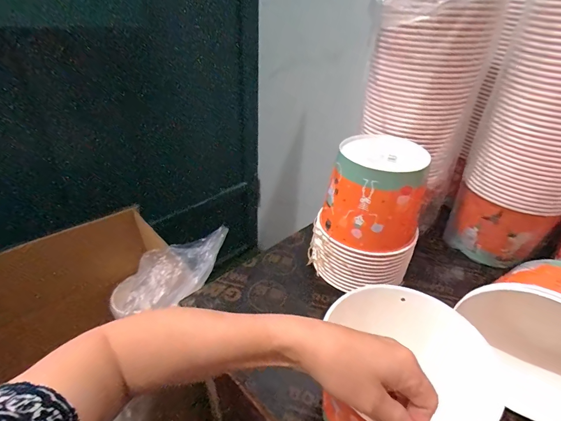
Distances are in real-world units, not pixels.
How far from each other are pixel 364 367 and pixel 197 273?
0.536 meters

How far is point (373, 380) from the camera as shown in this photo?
24.7 cm

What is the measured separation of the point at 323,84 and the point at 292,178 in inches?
17.53

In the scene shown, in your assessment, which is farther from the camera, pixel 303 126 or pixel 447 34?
pixel 303 126

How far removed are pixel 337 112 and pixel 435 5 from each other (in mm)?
956

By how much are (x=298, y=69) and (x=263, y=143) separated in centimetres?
36.3

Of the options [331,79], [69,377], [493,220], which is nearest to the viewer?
[69,377]

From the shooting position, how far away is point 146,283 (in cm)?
72.4

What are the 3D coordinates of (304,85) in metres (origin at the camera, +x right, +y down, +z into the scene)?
(0.094, -0.507, 1.324)

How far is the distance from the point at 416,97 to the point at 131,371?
532mm

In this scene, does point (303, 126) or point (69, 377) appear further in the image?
point (303, 126)

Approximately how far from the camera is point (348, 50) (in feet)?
4.079

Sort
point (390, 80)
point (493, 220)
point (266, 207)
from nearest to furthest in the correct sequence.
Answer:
point (390, 80) < point (493, 220) < point (266, 207)

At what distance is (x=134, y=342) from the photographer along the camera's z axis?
0.304 m

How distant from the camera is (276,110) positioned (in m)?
1.400

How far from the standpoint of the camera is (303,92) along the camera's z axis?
1.343 meters

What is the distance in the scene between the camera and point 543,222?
22.77 inches

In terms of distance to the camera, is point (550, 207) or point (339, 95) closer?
point (550, 207)

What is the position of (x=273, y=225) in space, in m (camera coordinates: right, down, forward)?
(-0.038, 0.075, 1.654)

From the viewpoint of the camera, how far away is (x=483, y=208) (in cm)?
61.1

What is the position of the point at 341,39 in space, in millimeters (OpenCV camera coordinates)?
(224, -632, 1216)

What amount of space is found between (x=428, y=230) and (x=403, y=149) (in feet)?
0.848

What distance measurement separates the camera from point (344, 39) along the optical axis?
121.8cm
